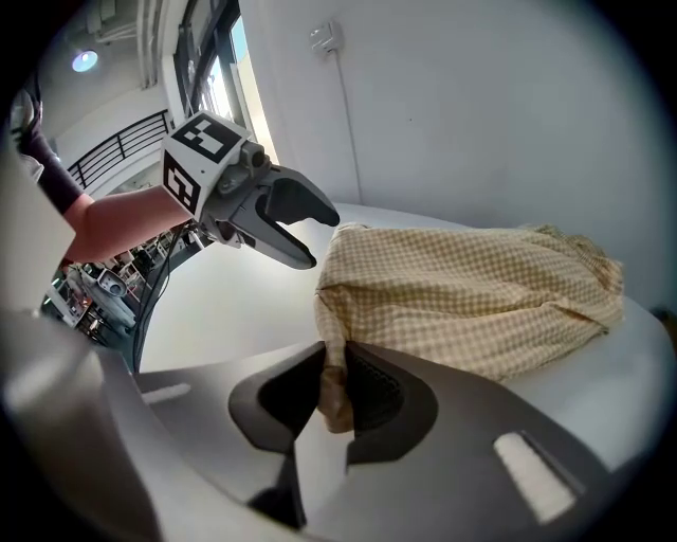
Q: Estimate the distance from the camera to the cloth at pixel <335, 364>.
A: roughly 0.09 m
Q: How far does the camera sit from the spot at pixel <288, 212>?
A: roughly 0.20 m
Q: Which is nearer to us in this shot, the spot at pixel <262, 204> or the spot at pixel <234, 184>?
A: the spot at pixel <234, 184>
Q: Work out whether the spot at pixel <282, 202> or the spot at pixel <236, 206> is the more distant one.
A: the spot at pixel <282, 202>
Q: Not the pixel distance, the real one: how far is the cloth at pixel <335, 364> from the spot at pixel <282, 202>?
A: roughly 0.19 m
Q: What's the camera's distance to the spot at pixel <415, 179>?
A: roughly 0.34 m
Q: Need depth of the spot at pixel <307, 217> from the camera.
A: roughly 0.20 m
